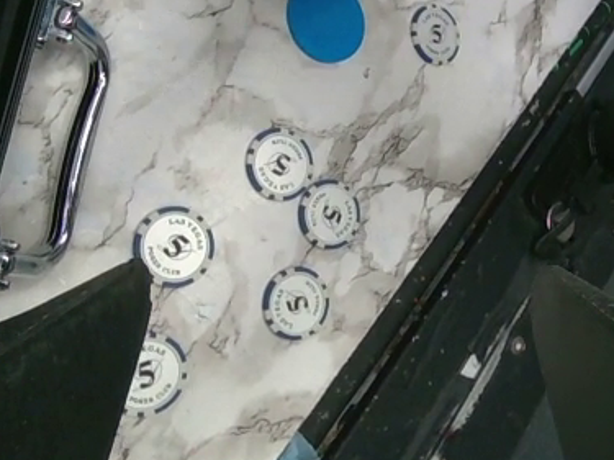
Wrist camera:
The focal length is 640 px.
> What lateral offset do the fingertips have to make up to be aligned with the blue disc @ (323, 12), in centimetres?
1.8 centimetres to the left, roughly.
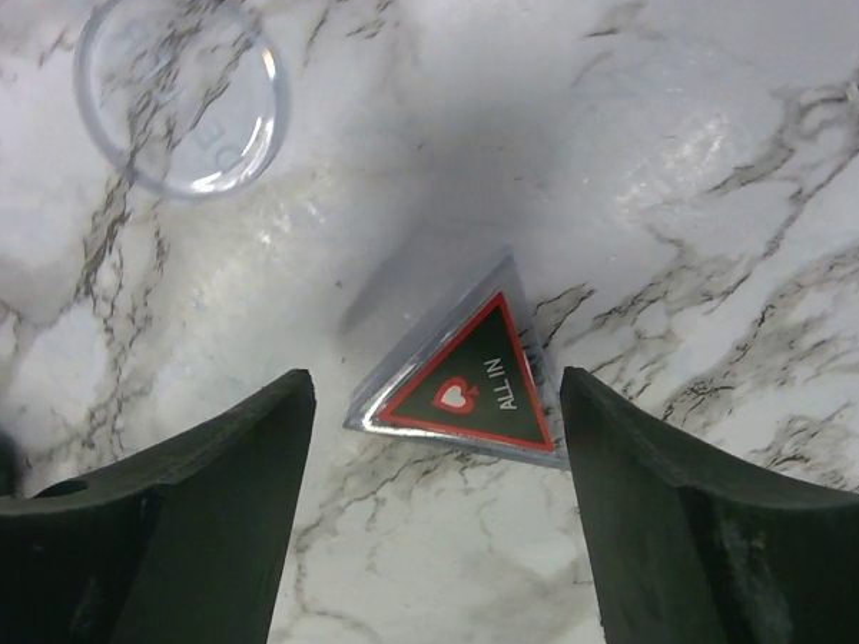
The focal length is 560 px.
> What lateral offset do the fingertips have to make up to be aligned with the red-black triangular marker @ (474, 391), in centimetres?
1.0 centimetres to the right, roughly.
